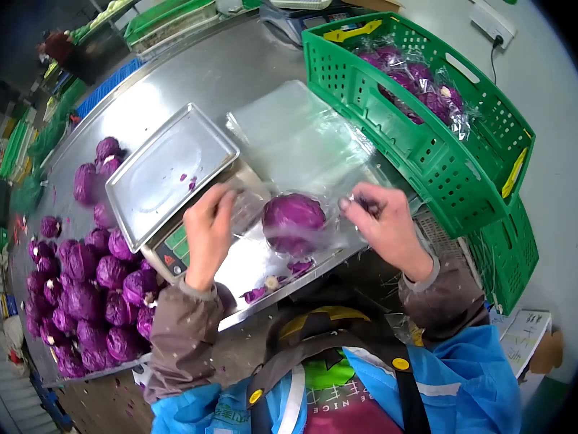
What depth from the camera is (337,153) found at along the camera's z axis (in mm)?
552

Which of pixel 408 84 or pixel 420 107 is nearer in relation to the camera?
pixel 420 107

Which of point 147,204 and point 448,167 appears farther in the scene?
point 147,204

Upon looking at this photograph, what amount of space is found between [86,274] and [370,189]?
0.671m

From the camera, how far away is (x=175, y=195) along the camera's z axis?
44.4 centimetres

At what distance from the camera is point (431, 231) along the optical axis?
0.892 meters

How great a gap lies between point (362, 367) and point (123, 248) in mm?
578

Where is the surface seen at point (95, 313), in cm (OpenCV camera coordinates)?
(-51.2, 26.0, 37.8)

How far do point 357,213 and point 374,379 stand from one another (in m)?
0.191

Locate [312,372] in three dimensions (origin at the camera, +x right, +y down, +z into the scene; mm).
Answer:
(35, 198, 232)

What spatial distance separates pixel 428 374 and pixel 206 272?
0.987 ft

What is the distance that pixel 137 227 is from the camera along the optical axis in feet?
1.395

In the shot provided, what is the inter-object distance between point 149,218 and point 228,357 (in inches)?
44.04

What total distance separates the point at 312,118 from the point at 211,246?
481 mm

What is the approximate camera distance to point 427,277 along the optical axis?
0.210m

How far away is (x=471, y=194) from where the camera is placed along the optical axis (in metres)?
0.315

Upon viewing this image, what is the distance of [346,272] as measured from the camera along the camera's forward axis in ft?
3.895

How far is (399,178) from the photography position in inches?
20.72

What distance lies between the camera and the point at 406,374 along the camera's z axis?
7.20 inches

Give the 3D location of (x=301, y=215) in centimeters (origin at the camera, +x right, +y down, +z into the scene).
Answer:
(1.9, -0.3, 34.5)
